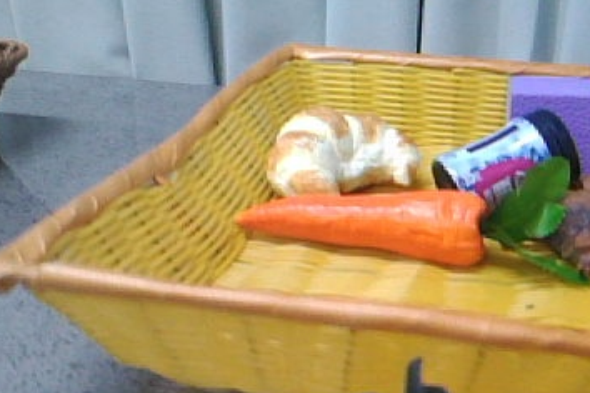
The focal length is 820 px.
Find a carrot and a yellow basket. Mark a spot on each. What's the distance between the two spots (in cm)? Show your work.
Carrot: pixel (432, 223), depth ≈ 43.7 cm
Yellow basket: pixel (195, 300), depth ≈ 27.9 cm
Difference across the image ≈ 9.4 cm
Depth difference = 43.7 − 27.9 = 15.8 cm
Distance = √(difference across the image² + depth difference²) = √(9.4² + 15.8²) = 18.4 cm
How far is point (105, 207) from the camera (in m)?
0.372
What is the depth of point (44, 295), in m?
0.296
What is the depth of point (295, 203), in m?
0.456
